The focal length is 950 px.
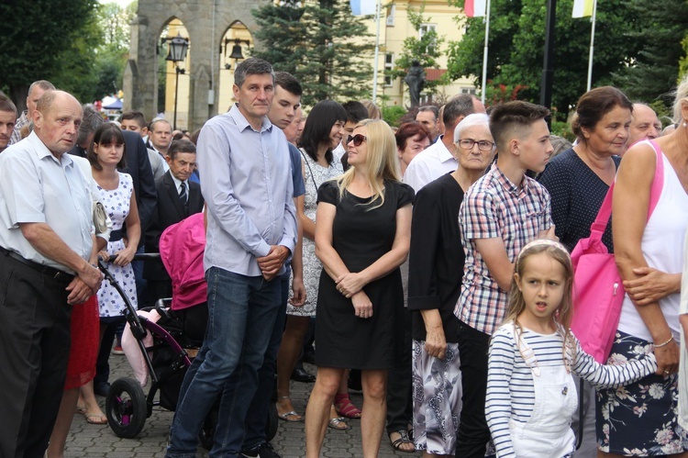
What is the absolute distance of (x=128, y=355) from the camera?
22.8 ft

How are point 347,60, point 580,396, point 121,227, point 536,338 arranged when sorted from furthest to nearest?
point 347,60
point 121,227
point 580,396
point 536,338

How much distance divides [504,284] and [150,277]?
5110mm

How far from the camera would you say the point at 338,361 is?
5910 mm

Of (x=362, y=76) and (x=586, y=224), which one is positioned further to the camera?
(x=362, y=76)

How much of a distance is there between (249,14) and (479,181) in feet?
169

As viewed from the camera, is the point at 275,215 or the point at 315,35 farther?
the point at 315,35

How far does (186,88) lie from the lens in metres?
73.6

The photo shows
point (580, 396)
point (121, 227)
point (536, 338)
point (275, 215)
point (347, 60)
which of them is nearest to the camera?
point (536, 338)

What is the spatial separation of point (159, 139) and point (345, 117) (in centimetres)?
577

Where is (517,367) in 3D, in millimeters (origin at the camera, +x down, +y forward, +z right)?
(628, 4293, 788)

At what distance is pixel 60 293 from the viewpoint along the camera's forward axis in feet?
18.0

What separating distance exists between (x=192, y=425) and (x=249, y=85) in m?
2.15

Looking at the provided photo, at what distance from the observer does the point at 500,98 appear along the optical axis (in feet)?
84.5

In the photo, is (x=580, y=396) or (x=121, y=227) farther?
(x=121, y=227)

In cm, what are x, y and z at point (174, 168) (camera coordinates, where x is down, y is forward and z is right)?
(-62, 965, -172)

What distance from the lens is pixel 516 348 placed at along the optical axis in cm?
429

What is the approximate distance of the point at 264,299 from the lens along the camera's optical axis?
236 inches

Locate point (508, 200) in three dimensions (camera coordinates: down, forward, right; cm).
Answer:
(-15, 505, 88)

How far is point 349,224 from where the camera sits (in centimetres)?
602

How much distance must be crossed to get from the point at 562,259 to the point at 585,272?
0.42 m

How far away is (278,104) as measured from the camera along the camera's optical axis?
7.00m

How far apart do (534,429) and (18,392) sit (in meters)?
2.89
